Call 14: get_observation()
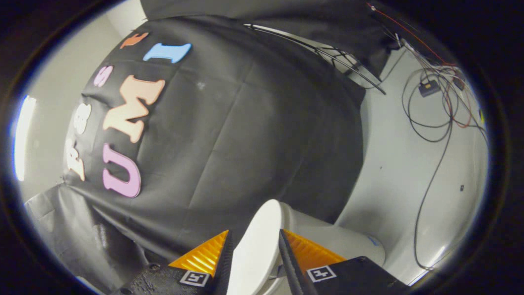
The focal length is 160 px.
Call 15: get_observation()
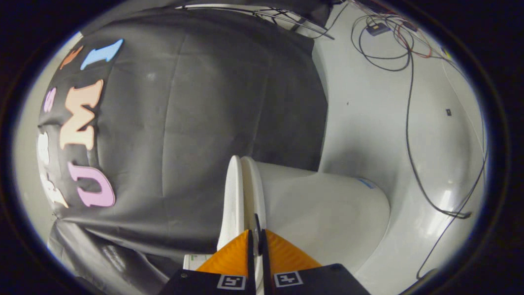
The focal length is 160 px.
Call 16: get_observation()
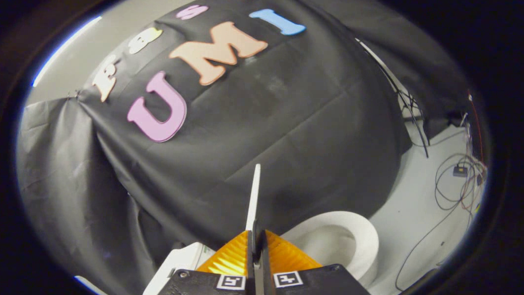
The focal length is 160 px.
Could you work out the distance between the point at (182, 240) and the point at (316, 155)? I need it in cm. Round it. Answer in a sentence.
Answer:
Measured in 3D, the distance from the point at (182, 240) to the point at (316, 155) is 71 cm.
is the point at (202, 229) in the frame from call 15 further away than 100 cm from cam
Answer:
nope
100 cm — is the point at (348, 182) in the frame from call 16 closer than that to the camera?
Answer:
yep
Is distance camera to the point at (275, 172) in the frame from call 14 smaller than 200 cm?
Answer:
yep
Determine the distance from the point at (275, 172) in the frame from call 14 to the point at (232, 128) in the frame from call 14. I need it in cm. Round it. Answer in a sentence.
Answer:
The point at (275, 172) in the frame from call 14 and the point at (232, 128) in the frame from call 14 sit about 26 cm from each other.
